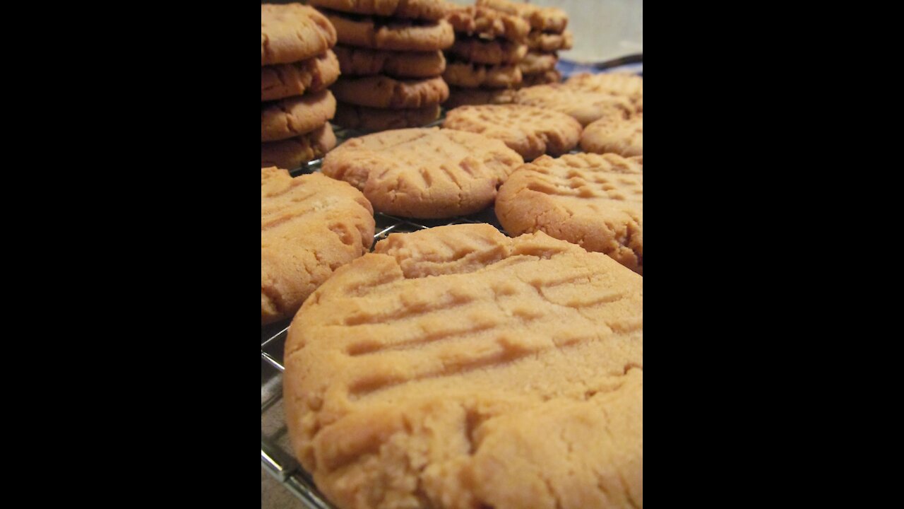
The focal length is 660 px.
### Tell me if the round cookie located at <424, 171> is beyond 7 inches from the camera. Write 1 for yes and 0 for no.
1

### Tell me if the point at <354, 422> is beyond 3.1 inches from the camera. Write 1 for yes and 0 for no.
1

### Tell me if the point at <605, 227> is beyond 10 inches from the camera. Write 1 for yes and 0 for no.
0

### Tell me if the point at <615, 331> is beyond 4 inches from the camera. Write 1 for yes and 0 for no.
1

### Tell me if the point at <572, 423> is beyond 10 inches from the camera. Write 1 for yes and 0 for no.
0

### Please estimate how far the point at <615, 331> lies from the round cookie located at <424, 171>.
The distance is about 106 millimeters.

